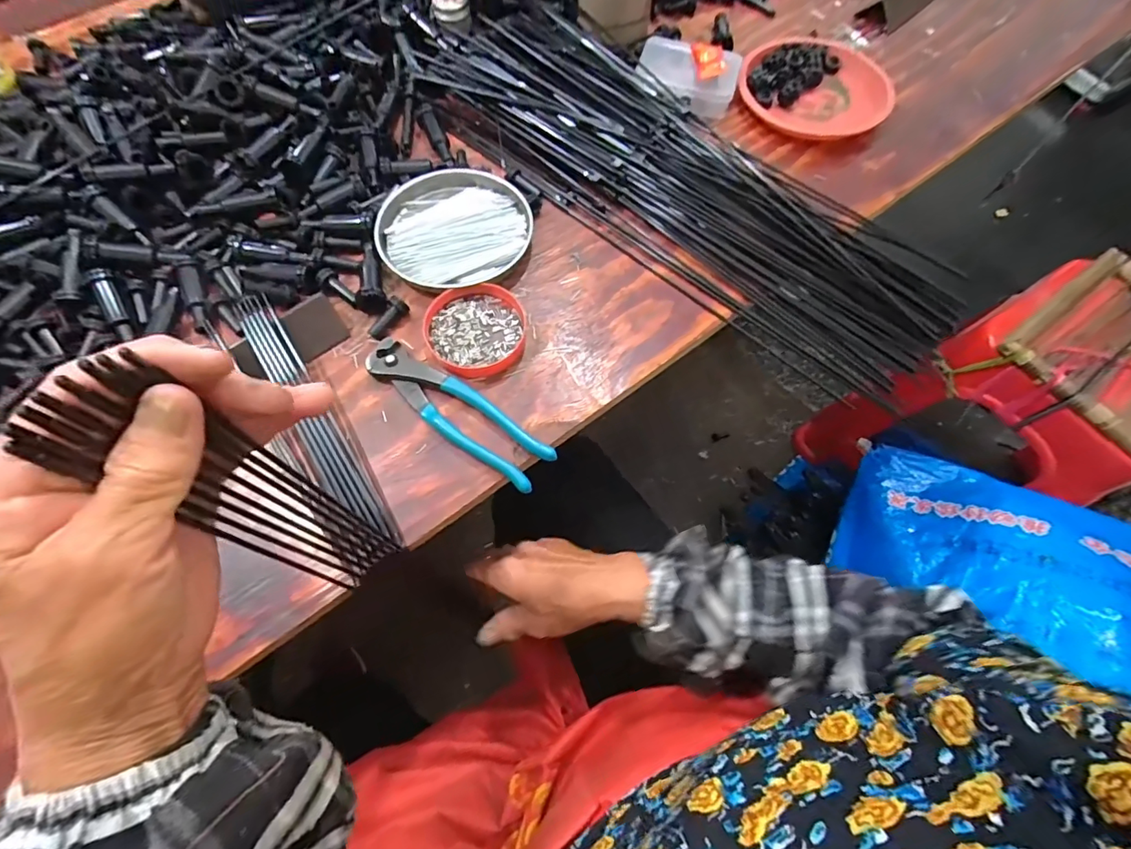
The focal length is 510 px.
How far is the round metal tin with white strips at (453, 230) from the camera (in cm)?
45.1
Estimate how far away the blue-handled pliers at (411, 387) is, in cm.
38.2
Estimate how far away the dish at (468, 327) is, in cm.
40.9
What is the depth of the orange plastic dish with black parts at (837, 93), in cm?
54.2
